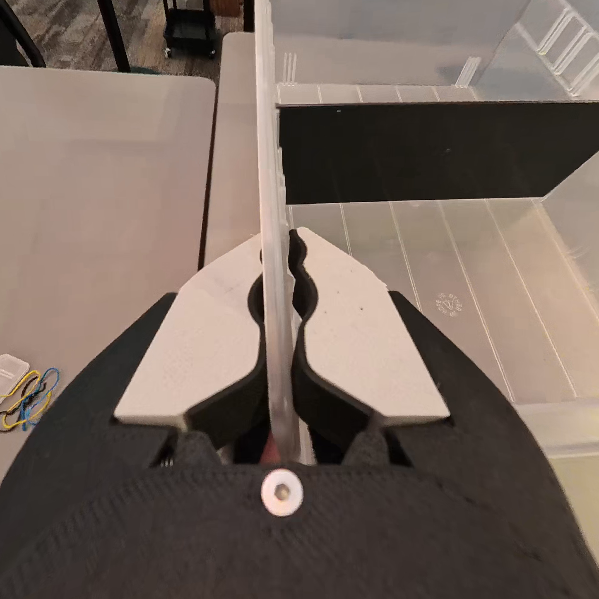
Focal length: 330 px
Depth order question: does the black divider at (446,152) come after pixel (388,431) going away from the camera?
yes

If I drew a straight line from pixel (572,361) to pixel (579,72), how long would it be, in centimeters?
~17.8 centimeters

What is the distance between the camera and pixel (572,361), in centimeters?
~19.6 centimeters

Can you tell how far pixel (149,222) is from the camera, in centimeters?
~30.0 centimeters

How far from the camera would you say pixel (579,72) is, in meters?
~0.203 meters

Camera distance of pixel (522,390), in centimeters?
~19.0 centimeters

